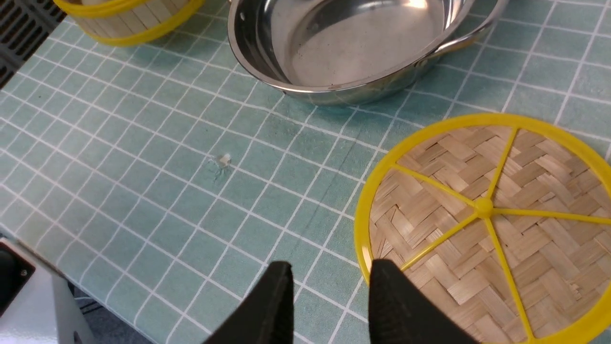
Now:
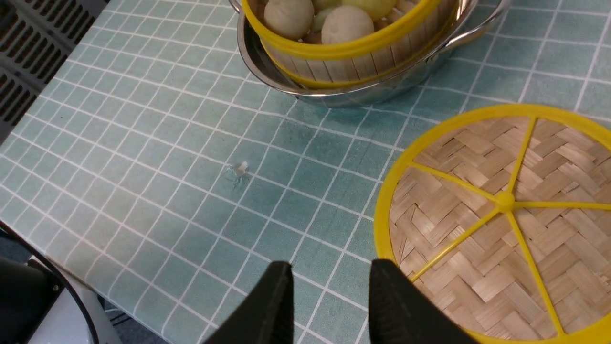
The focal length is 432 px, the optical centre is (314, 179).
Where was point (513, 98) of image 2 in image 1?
[496, 107]
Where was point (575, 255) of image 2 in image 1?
[548, 263]
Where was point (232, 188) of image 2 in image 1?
[213, 180]
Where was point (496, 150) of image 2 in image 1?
[477, 157]
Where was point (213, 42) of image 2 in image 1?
[202, 31]
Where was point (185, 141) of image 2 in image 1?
[167, 129]
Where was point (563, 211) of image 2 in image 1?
[538, 220]
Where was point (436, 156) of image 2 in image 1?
[418, 160]
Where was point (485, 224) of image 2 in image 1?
[463, 229]
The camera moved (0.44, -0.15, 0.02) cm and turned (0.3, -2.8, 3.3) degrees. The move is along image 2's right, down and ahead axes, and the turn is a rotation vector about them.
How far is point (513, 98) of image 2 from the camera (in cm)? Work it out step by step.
In image 1: (496, 107)
Lens distortion: small
With the camera's turn undone = (496, 107) rotated by (-0.3, 2.8, -3.3) degrees = (517, 97)
Shift in x = 517 - 513 = 4 px, too small to triangulate
Depth by eye ≈ 40.9 cm
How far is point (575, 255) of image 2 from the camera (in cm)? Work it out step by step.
In image 1: (548, 263)
Lens distortion: small
With the camera's turn undone = (548, 263) rotated by (-0.3, 2.8, -3.3) degrees = (581, 253)
Shift in x = 581 - 575 = 6 px, too small to triangulate
Depth by eye ≈ 31.2 cm
